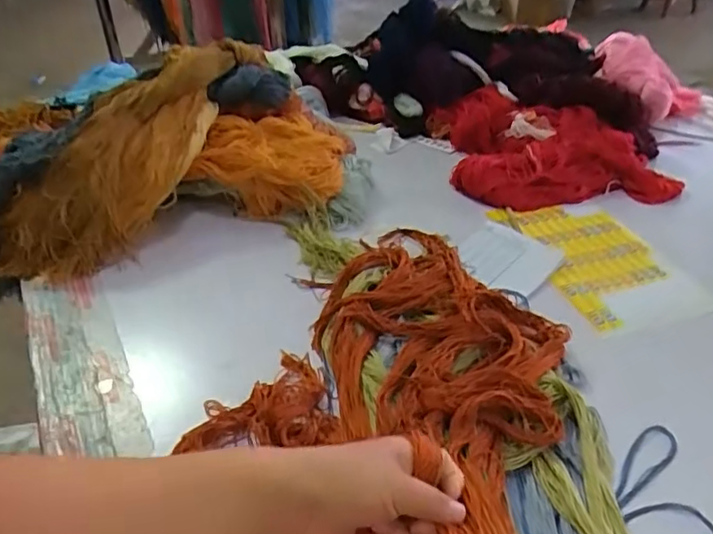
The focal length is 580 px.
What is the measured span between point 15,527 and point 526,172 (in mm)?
683

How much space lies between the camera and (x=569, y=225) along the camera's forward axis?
76.3 cm

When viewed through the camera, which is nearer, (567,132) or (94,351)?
(94,351)

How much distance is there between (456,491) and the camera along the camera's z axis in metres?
0.41

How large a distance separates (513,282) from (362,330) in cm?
19.5

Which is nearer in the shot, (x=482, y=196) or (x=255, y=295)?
(x=255, y=295)

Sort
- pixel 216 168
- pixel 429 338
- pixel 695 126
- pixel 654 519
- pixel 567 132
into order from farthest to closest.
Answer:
pixel 695 126, pixel 567 132, pixel 216 168, pixel 429 338, pixel 654 519

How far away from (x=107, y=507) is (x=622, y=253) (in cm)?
61.1

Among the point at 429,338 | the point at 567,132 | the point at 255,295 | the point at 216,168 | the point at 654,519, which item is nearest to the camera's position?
the point at 654,519

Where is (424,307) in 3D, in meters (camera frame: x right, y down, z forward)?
(0.069, 0.041, 0.596)

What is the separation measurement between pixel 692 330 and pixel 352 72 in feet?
2.33

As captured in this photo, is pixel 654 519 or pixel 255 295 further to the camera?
pixel 255 295

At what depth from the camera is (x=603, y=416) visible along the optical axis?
1.766 feet

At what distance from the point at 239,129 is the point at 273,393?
0.42 metres

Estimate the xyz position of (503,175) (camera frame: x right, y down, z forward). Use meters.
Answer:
(0.200, -0.125, 0.798)

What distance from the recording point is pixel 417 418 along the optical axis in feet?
1.54

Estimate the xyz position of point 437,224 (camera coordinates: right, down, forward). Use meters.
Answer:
(0.114, -0.060, 0.826)

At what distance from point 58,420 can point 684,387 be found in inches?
22.78

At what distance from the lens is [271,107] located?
2.649 ft

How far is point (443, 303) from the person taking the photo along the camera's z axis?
589mm

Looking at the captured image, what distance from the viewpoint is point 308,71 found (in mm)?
1041

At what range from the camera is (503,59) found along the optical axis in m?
1.02

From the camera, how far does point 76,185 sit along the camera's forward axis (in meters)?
0.70
